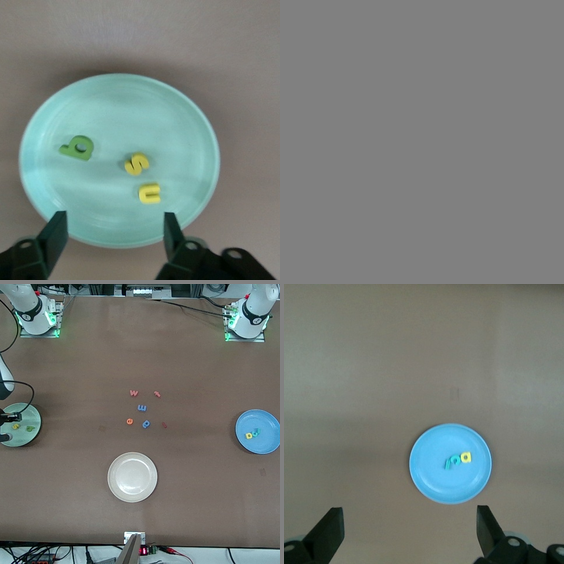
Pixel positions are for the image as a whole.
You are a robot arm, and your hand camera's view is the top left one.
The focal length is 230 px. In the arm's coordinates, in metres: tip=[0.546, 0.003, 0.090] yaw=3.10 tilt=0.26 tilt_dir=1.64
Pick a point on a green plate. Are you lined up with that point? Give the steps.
Green plate: at (119, 110)
Spot straight below the gripper: (118, 164)
Gap right in the picture ≈ 0.001 m
Gap up in the picture ≈ 0.061 m
Picture right, in the arm's axes = (cos(yaw), sin(yaw)) = (cos(3.10), sin(3.10)) = (-0.999, 0.042)
Picture up, in the arm's axes = (-sin(yaw), cos(yaw)) = (-0.042, -0.999)
Move = gap right × picture right + gap up × picture up = 0.001 × (-0.999, 0.042) + 0.061 × (-0.042, -0.999) = (-0.004, -0.061) m
Goal = tip + move = (0.546, 0.003) + (-0.004, -0.061) = (0.542, -0.058) m
Distance to move = √((-0.004)² + (-0.061)²) = 0.061 m
Lined up (within 0.02 m)? 0.061 ≥ 0.02, so no
